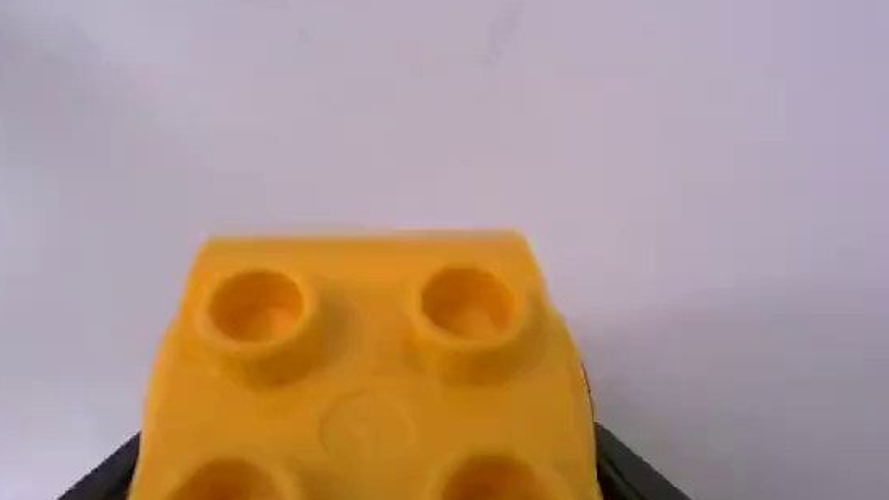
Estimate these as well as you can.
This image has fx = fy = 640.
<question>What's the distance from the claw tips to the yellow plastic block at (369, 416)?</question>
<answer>1.3 inches</answer>
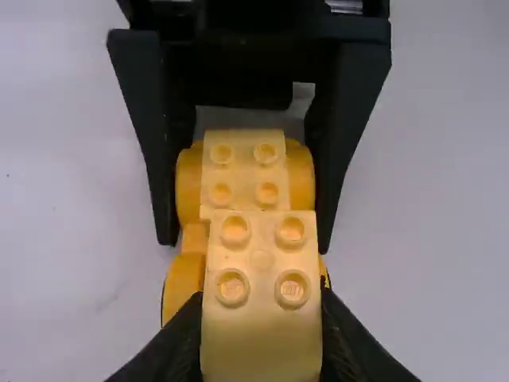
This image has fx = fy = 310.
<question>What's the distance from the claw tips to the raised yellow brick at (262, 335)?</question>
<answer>0.6 inches</answer>
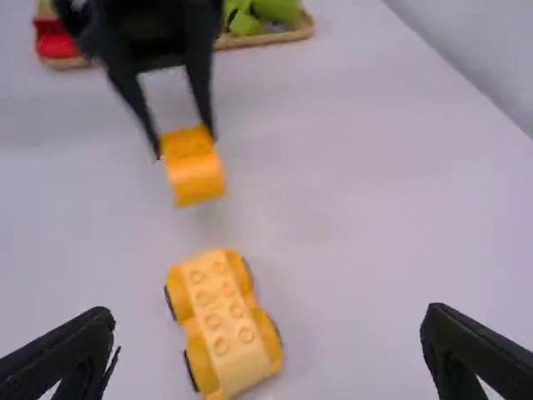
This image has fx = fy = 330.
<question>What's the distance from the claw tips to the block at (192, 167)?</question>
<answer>4.8 inches</answer>
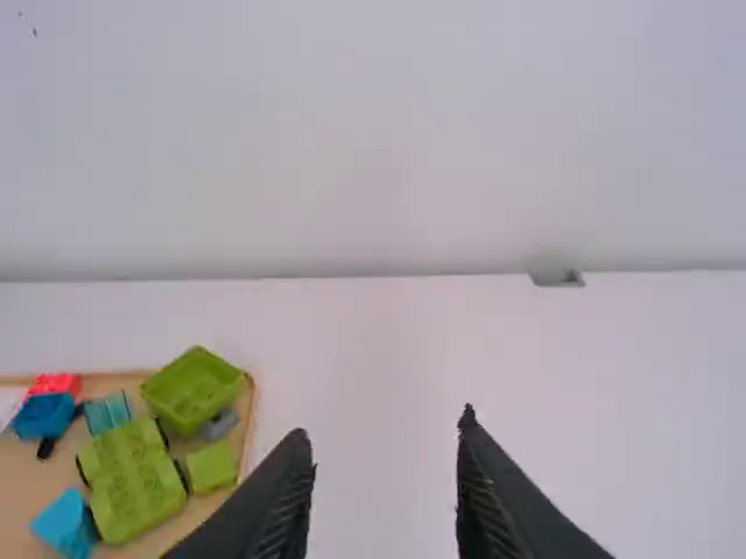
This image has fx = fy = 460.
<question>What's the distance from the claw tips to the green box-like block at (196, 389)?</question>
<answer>13.8 inches</answer>
